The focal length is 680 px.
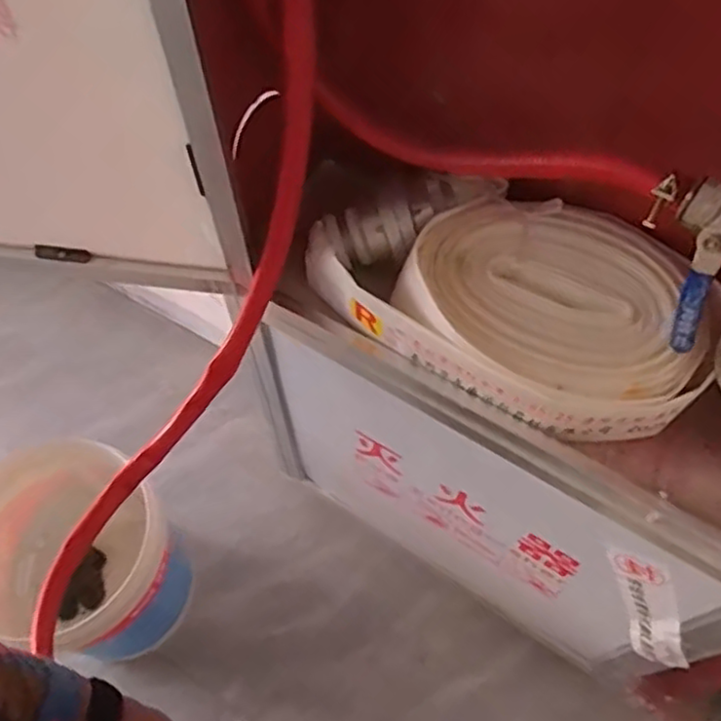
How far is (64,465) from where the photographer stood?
1109 millimetres

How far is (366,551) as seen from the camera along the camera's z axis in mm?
1365

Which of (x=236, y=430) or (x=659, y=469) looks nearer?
(x=659, y=469)

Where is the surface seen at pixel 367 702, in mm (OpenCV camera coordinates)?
(13, 615, 1196)

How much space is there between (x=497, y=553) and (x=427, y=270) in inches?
20.07

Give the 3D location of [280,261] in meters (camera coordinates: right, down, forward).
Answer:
(-0.082, -0.100, 0.698)

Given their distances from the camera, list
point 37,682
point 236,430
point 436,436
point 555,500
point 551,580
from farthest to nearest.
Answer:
point 236,430 → point 436,436 → point 555,500 → point 551,580 → point 37,682

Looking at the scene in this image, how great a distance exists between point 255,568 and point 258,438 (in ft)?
0.955

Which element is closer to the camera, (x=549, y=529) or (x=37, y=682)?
(x=37, y=682)

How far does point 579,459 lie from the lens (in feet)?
2.179

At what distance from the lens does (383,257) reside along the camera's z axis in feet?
2.397

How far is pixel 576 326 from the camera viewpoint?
626mm

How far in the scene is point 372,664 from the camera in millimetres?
1236

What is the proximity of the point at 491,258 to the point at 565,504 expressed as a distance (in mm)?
603

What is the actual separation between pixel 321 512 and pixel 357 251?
817 mm

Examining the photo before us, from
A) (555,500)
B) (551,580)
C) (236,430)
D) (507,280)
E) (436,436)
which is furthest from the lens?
(236,430)

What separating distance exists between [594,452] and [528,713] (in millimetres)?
737

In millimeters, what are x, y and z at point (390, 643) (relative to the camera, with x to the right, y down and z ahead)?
(56, 533, 1255)

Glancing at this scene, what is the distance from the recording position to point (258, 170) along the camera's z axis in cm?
72.4

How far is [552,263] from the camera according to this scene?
2.145 ft

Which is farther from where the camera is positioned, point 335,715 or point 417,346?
point 335,715

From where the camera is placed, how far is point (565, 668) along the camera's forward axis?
1213mm

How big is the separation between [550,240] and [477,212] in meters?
0.076
